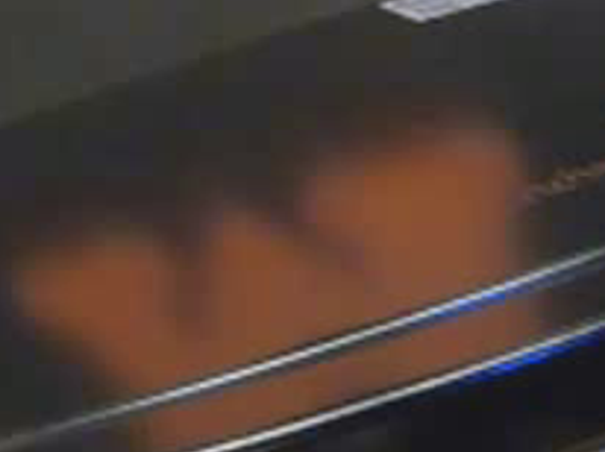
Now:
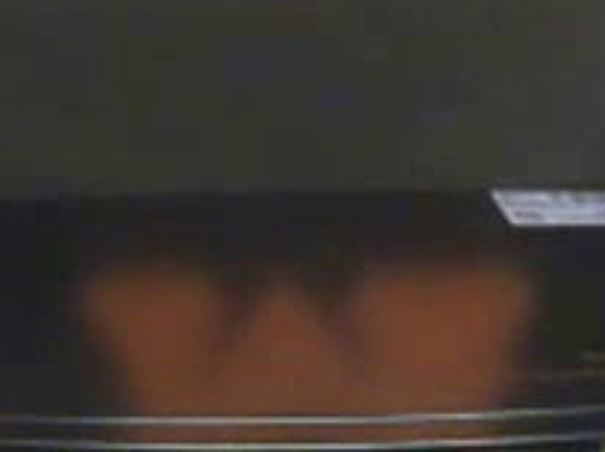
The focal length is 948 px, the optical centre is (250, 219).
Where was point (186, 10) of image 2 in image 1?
out of view
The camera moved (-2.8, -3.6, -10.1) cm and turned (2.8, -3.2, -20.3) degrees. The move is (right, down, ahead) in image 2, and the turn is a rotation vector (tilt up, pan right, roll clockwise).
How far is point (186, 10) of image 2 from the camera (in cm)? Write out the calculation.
Match in image 1: out of view, so can't triangulate
Depth ~ 70.8 cm
